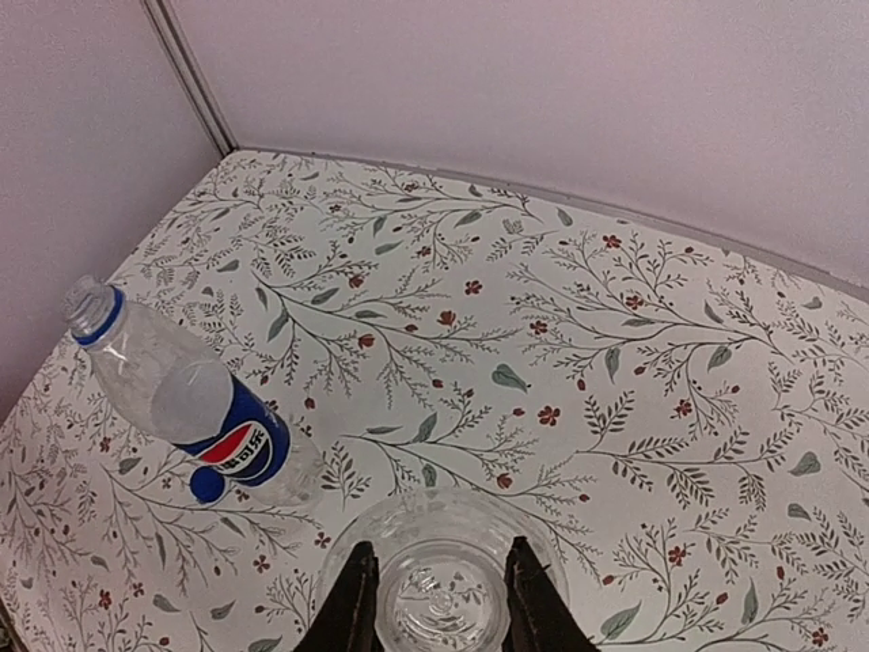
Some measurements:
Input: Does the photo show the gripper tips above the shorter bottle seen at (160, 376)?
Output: No.
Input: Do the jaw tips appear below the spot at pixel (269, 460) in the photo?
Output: Yes.
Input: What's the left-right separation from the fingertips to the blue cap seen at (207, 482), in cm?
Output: Roughly 19.3 centimeters to the left.
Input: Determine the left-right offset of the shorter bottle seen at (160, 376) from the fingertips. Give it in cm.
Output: Looks like 12.7 centimeters to the left.
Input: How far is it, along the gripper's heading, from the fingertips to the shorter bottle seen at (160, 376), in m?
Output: About 0.096 meters.
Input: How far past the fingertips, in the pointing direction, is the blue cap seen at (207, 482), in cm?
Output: 19.0 centimeters.
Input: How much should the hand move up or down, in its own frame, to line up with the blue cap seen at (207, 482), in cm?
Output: You'd move 17.8 centimeters down.
